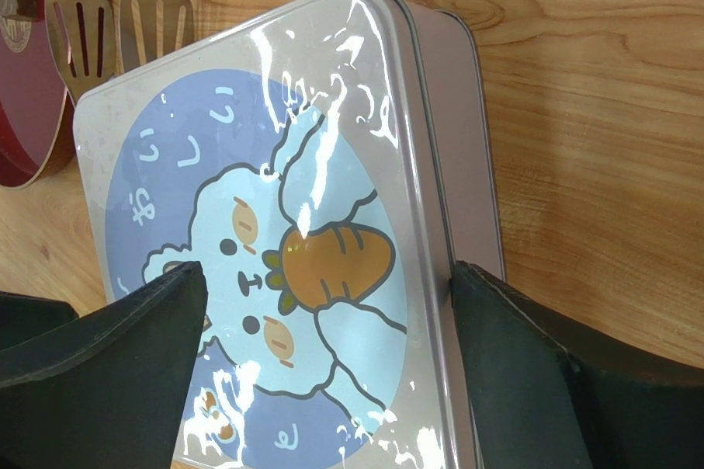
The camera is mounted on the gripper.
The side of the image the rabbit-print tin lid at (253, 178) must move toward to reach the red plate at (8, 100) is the left.
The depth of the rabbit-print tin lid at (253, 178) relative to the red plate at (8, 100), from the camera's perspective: closer.
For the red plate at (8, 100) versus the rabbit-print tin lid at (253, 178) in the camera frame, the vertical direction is up.
